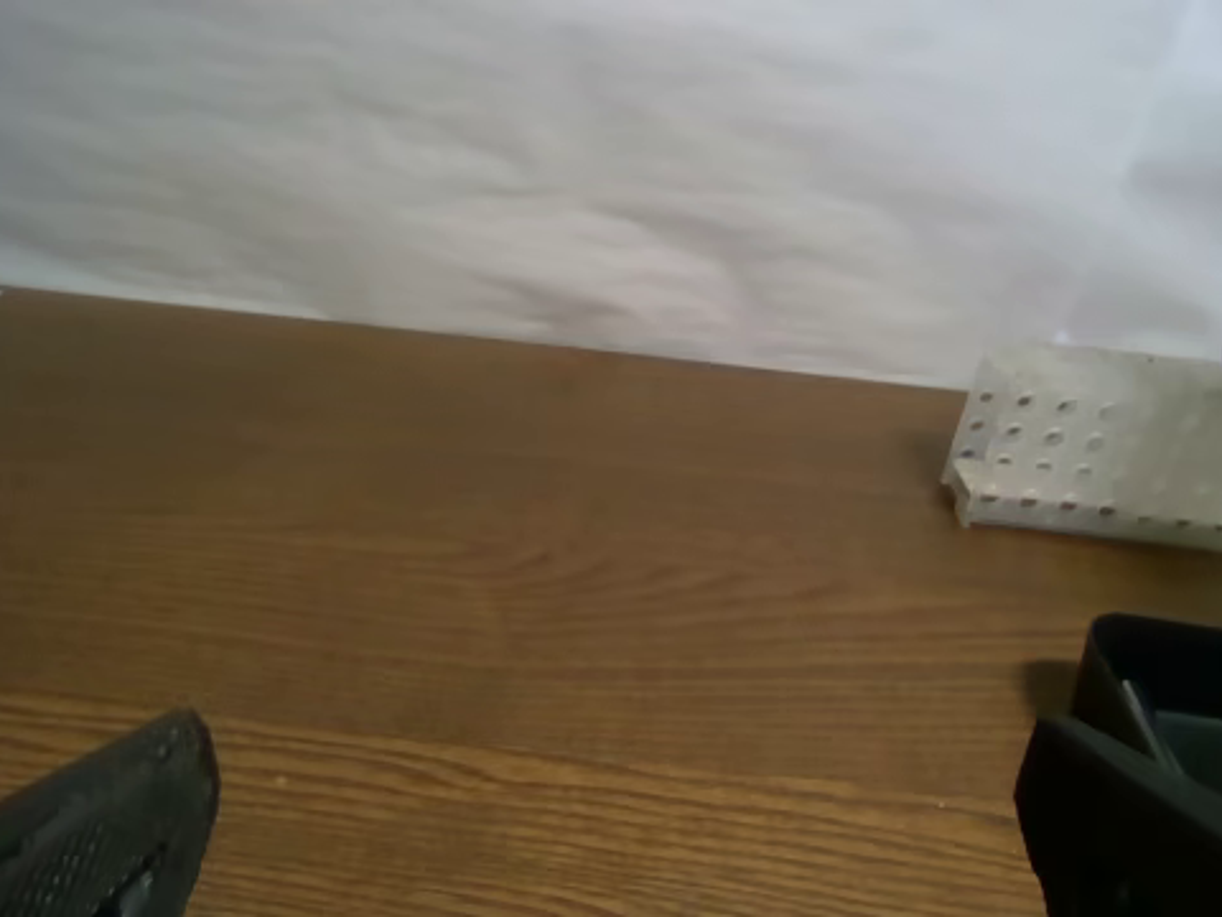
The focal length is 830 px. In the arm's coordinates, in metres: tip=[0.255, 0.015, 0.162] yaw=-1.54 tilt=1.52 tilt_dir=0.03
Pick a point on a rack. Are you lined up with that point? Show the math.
Rack: pixel (1139, 444)
Where the gripper would land if lowered straight down: below the picture
Error right in the picture ≈ 0.284 m
Error up in the picture ≈ 0.332 m
Picture right, in the arm's axes = (cos(yaw), sin(yaw)) = (cos(-1.54), sin(-1.54)) = (0.031, -1.000)
Picture up, in the arm's axes = (-sin(yaw), cos(yaw)) = (1.000, 0.031)
Move = error right × picture right + error up × picture up = 0.284 × (0.031, -1.000) + 0.332 × (1.000, 0.031) = (0.341, -0.274) m
Target = tip + move = (0.255, 0.015) + (0.341, -0.274) = (0.596, -0.259) m
Distance to move = √(0.341² + (-0.274)²) = 0.437 m
Lined up (within 0.02 m)? 0.437 ≥ 0.02, so no
